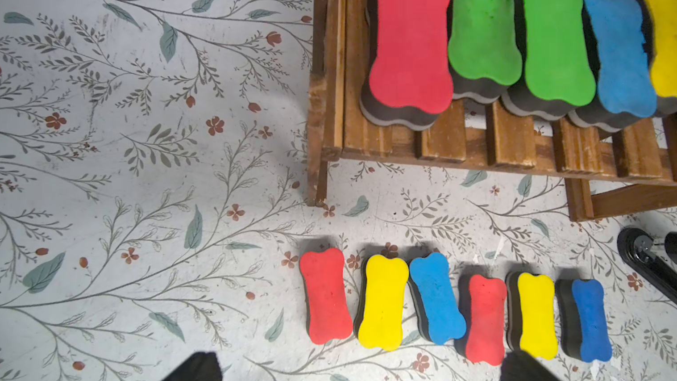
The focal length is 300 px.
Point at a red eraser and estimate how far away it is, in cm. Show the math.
Position in the image: (321, 266)
Opposite edges: (308, 299), (344, 293)
Apparent size = √((344 − 308)² + (299 − 293)²) = 36 px
True size ≈ 3.0 cm
Distance = focal length × true size / apparent size = 300 × 3.0 / 36 = 25.0 cm
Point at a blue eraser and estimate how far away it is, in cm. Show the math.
Position in the image: (440, 318)
Opposite edges: (416, 304), (453, 293)
Apparent size = √((453 − 416)² + (304 − 293)²) = 39 px
True size ≈ 3.5 cm
Distance = focal length × true size / apparent size = 300 × 3.5 / 39 = 26.9 cm
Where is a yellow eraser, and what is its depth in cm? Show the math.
Position in the image: (387, 271)
Opposite edges: (364, 300), (403, 305)
Apparent size = √((403 − 364)² + (305 − 300)²) = 39 px
True size ≈ 3.4 cm
Distance = focal length × true size / apparent size = 300 × 3.4 / 39 = 26.2 cm
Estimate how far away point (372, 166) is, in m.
0.30
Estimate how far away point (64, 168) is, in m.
0.25
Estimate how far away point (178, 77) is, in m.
0.28
